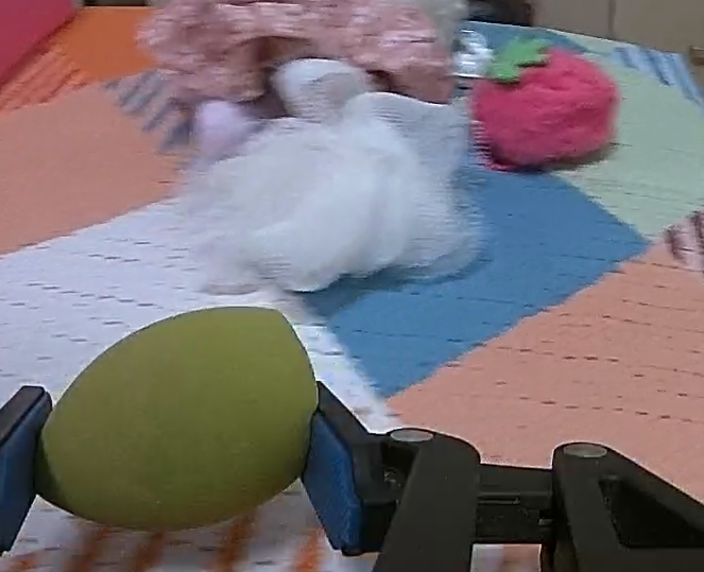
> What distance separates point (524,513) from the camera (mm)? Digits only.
94
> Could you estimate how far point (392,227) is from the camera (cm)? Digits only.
22.5
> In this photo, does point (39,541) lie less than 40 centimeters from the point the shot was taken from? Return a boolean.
true
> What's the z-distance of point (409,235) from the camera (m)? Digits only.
0.229
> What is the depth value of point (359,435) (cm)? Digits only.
12.0
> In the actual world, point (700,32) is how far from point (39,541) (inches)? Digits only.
44.6
